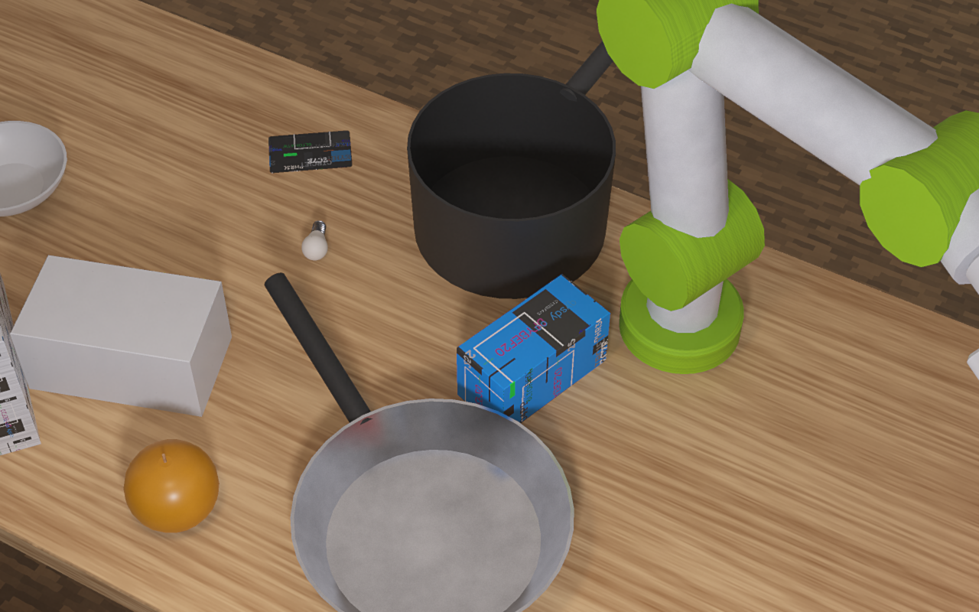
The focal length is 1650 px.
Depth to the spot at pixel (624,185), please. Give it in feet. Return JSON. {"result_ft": 9.2}
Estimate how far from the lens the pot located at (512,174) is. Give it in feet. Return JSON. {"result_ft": 5.6}
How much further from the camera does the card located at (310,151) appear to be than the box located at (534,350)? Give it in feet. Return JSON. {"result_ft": 0.8}
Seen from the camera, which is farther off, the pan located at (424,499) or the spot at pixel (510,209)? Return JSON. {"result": "spot at pixel (510,209)"}
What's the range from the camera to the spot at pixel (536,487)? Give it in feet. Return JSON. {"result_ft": 4.7}
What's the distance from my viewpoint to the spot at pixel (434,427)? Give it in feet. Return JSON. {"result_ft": 4.8}
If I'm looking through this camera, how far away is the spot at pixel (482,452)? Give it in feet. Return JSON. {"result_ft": 4.8}
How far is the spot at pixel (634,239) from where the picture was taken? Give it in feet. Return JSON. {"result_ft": 4.8}
